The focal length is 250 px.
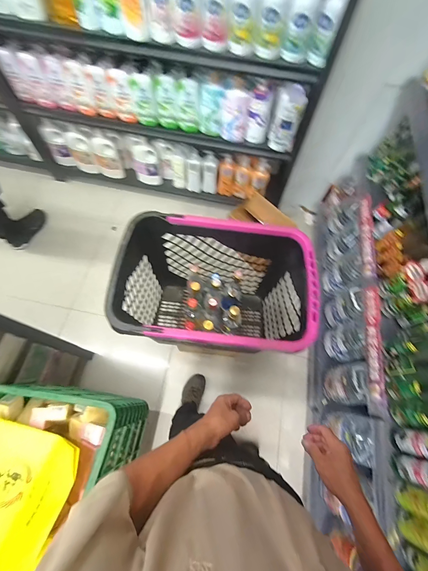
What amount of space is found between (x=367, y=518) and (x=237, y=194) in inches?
59.63

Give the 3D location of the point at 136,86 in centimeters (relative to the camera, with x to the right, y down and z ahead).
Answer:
(-33.6, -86.1, 110.2)

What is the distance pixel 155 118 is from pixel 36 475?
1431 millimetres

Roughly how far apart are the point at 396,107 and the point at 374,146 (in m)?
0.188

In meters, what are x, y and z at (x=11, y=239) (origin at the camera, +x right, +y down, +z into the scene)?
(-1.185, -0.267, 1.496)

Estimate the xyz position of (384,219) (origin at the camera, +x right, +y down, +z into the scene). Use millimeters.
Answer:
(683, -264, 1021)

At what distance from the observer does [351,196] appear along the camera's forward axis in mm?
1276

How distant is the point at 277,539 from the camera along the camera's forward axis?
0.817 ft

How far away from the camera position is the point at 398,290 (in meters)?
0.859

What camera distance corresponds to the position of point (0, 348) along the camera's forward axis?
78.9 centimetres

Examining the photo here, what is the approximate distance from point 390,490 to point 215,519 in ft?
2.508

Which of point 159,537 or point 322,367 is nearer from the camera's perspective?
point 159,537

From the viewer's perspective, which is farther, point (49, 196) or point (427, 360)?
point (49, 196)

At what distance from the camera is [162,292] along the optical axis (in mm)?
1135

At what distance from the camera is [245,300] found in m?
1.147

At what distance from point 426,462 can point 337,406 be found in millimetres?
439

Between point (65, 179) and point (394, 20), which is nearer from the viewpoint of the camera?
point (394, 20)

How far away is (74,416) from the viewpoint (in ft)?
2.573

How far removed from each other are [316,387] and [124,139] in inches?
67.89

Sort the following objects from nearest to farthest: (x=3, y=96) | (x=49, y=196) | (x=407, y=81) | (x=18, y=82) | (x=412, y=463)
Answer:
(x=412, y=463) → (x=407, y=81) → (x=18, y=82) → (x=3, y=96) → (x=49, y=196)

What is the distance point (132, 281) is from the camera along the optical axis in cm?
81.1

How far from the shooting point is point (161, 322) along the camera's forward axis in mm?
1108

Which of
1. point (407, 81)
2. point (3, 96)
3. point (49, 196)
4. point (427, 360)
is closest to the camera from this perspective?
point (427, 360)
